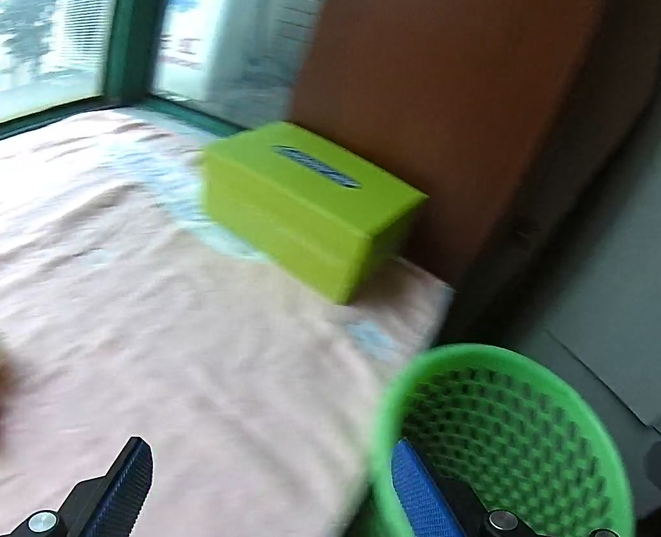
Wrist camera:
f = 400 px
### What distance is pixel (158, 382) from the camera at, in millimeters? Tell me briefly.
From the viewpoint of this photo, pixel (158, 382) is 258 millimeters away.

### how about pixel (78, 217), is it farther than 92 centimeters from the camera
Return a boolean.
False

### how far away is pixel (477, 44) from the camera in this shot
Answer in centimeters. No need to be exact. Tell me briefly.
The range from the camera to pixel (477, 44) is 36 centimeters.

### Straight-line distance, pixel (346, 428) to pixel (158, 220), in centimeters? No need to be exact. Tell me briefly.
A straight line from pixel (346, 428) to pixel (158, 220) would be 30 centimeters long.

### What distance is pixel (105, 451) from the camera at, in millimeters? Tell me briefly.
In camera coordinates, pixel (105, 451) has a depth of 202 millimeters.

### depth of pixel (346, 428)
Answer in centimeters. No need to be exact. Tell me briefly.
Measured from the camera, pixel (346, 428) is 28 centimeters away.

